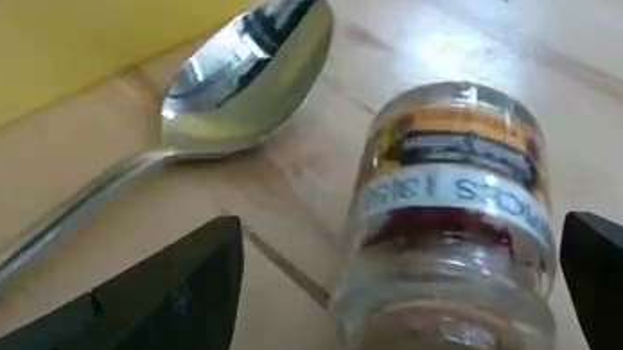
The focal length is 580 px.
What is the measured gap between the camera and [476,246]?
9.6 cm

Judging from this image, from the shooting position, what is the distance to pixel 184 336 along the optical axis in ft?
0.270

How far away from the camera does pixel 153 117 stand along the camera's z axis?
6.93 inches

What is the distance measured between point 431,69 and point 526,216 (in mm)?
102

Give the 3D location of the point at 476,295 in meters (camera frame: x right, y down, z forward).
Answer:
(0.027, 0.019, 0.094)

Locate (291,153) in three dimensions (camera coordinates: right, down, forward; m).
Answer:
(-0.005, -0.006, 0.167)

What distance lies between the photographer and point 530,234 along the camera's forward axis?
100mm

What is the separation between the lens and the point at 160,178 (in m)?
0.159

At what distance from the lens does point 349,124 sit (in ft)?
0.575

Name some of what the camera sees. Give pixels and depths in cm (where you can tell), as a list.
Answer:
- metal spoon (194, 97): 16.0 cm
- small glass spice jar (453, 239)

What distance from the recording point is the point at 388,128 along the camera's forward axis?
121 mm

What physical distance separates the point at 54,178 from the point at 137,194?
2.3cm

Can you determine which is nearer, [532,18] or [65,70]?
[65,70]

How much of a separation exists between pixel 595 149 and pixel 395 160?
0.090 meters

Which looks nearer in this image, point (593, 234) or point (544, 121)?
point (593, 234)

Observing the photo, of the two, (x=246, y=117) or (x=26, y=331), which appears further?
(x=246, y=117)

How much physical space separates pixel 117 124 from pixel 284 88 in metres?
0.050

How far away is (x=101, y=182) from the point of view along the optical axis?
0.502ft
